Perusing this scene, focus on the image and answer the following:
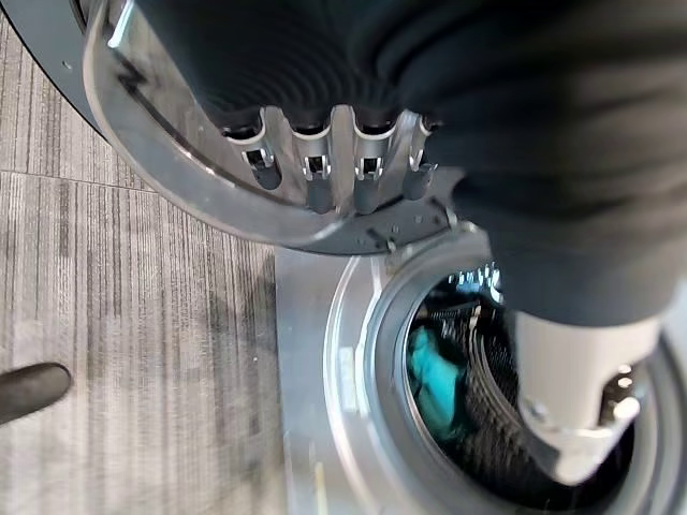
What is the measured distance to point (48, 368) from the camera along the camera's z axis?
45.4cm

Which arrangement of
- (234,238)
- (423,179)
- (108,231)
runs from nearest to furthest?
1. (423,179)
2. (108,231)
3. (234,238)

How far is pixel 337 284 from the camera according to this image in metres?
0.50

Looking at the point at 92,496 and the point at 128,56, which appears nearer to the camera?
the point at 128,56

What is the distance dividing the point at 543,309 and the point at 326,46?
0.06 m

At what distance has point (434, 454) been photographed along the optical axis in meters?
0.42

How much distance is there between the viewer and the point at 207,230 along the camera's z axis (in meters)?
0.62

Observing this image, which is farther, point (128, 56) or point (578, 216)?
point (128, 56)

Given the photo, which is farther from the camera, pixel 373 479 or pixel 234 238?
pixel 234 238

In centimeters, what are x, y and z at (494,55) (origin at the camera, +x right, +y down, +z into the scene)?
(2.0, -3.1, 4.7)

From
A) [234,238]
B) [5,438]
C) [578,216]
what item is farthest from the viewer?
[234,238]

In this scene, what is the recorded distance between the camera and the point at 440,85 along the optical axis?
56 millimetres

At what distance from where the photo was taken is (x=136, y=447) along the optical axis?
50.2cm

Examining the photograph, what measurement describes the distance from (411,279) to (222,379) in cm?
38.6

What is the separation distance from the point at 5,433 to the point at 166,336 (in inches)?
8.52

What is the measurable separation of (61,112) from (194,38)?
646 mm

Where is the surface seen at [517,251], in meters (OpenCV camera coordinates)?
(0.031, -0.005, 0.062)

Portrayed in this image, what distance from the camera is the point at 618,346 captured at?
0.199 ft

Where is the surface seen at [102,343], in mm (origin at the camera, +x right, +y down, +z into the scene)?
(-367, 98, 496)

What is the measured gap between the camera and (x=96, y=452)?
0.47 m

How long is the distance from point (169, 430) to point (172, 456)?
40 mm

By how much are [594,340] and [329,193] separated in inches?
5.69

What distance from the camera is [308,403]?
0.54m
